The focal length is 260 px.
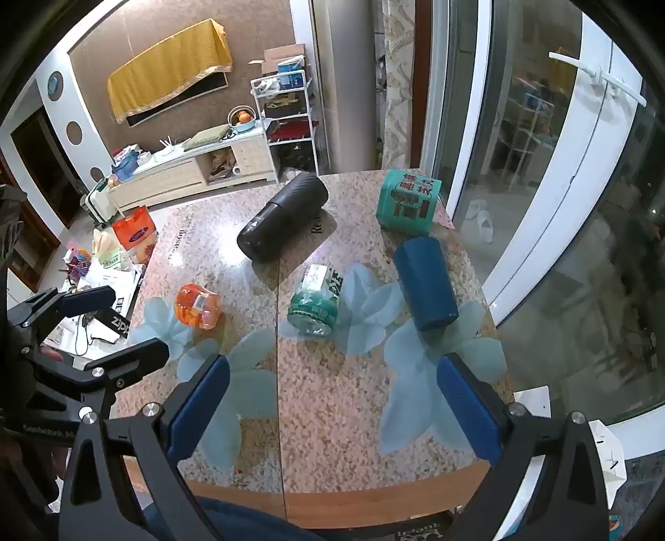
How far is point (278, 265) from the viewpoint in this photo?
424 millimetres

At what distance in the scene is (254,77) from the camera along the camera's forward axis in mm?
1324

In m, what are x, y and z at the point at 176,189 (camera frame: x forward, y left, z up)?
(1.740, 1.322, 0.778)

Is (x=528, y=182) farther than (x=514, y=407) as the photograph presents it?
Yes

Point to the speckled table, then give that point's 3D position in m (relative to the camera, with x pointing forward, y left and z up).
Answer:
(333,416), at (0.291, 0.002, -0.168)

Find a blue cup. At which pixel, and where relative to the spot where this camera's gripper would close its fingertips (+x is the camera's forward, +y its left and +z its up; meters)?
(425, 285), offset (0.186, -0.116, 0.033)

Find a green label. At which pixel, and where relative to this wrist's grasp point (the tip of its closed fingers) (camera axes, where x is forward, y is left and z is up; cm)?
(315,300), offset (18.2, 2.4, 1.5)

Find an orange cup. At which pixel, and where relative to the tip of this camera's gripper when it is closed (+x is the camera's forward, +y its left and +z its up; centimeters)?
(198,305), offset (20.0, 19.7, 0.3)

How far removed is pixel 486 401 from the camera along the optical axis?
0.07 m

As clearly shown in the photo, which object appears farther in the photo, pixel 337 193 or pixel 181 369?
pixel 337 193

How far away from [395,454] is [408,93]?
1535 mm

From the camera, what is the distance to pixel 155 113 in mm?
1366

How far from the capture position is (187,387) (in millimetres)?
83

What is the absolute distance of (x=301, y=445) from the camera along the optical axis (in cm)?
27.2

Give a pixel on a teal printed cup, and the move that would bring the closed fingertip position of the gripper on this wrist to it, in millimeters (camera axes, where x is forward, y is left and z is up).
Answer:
(409, 200), offset (234, -113, 161)

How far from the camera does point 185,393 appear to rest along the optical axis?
0.08m

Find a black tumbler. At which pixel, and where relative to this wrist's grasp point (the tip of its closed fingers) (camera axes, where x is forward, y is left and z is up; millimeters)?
(282, 217), offset (268, 85, 142)

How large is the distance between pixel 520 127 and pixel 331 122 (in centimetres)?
137.8

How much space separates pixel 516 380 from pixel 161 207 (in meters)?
2.80

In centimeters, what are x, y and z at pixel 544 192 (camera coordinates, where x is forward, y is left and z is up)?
(46.2, -54.4, 23.2)

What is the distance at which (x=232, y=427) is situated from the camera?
0.940ft

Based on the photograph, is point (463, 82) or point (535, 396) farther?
point (463, 82)

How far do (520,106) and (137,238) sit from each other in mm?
2332
